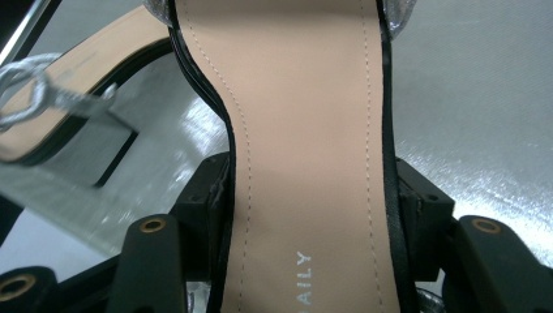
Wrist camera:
1. Let me check the distance from the sandal located at 307,162 to pixel 248,154. (Unit: cm) Digits only.
1.5
2. When you look at this photo, can you tell me which of the two, pixel 325,102 or pixel 22,219, is positioned farther away from the camera that took it?
pixel 22,219
3. At what distance from the camera does pixel 74,26 appear? (Unit: cm) Digits only.
57.0
